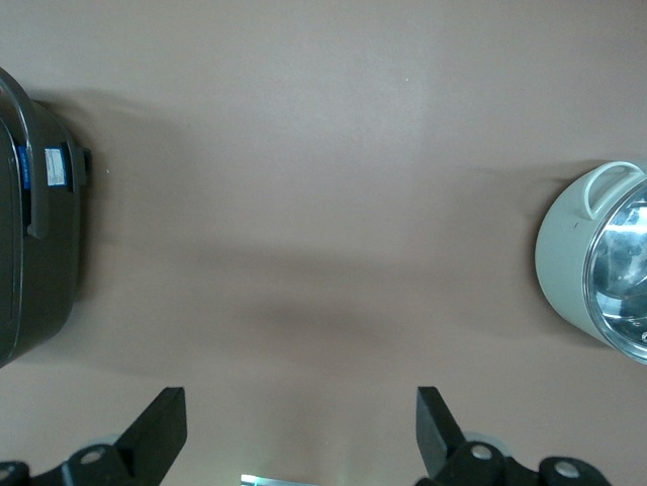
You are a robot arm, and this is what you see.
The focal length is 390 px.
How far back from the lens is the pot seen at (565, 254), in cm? 48.4
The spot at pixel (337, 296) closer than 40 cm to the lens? no
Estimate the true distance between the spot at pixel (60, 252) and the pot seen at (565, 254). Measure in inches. 25.2
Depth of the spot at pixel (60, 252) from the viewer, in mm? 498
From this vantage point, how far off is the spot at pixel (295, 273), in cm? 58.3
